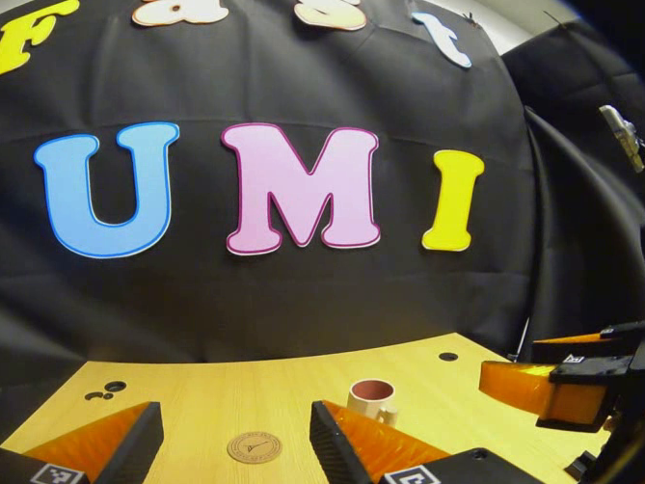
Operator: What is the distance between the camera and the coaster at (255, 447), in centimeters? Tell me briefly.
Robot: It's roughly 38.5 cm from the lens.
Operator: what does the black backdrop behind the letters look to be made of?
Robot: Some kind of fabric
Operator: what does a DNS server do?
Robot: It translates domain names into IP addresses.
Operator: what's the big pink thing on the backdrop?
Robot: It's a cutout of the letter M.
Operator: So which is further, point (386, 447) or point (75, 245)? Tell me briefly.
Robot: Point (75, 245).
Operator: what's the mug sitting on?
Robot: The mug is sitting on the light wooden table.
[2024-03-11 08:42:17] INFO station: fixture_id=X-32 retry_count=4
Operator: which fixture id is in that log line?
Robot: The fixture id is X-32.
